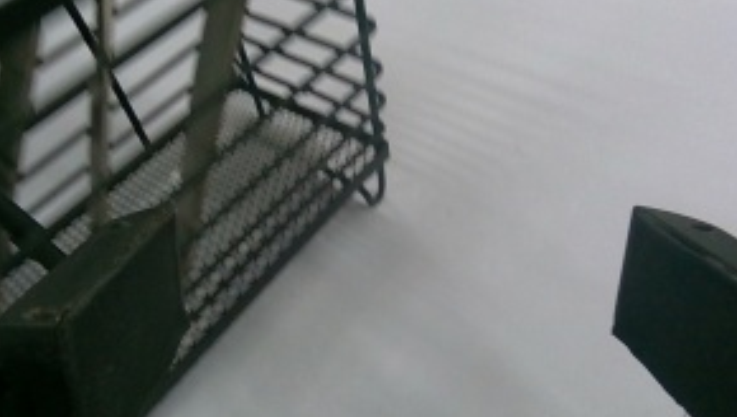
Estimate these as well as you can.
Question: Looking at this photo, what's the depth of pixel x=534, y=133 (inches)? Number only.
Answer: 9.1

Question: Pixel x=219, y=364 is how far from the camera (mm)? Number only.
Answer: 179

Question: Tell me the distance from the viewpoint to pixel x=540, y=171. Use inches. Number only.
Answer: 8.5

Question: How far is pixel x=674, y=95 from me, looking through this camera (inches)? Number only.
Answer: 9.3

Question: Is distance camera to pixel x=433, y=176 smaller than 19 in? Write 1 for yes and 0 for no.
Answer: 1

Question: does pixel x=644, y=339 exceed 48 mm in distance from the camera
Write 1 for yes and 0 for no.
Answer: 1

